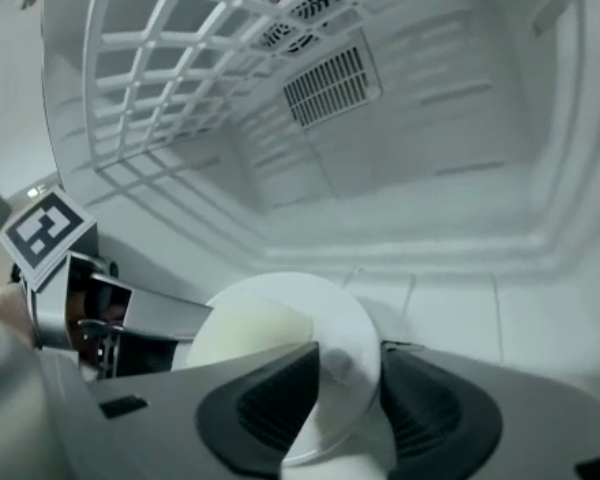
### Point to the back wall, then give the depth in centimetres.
(327, 82), 16.5 centimeters

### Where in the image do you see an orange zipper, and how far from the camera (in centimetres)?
This image doesn't seem to have an orange zipper in it.

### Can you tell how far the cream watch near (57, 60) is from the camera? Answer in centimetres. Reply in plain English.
I'd need a view that shows the cream watch, and this one doesn't.

